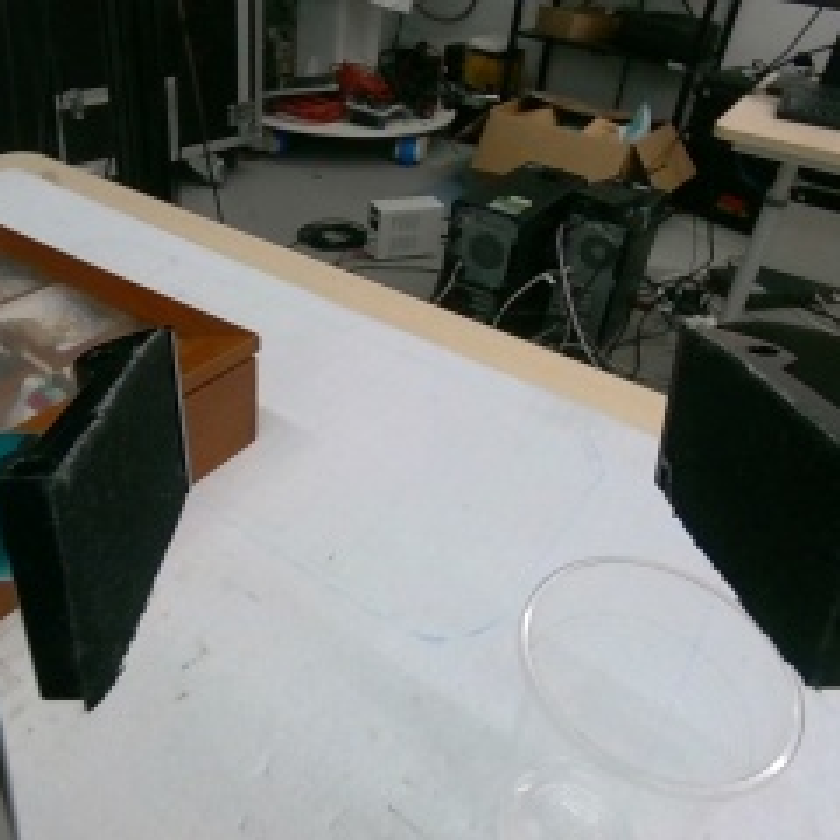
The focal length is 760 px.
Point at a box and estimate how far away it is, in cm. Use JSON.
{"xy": [547, 131], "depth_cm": 244.6}
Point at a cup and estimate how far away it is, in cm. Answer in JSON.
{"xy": [659, 708], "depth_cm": 22.7}
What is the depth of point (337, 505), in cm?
36.4
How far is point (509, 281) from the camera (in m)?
1.67
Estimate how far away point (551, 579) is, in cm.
21.1
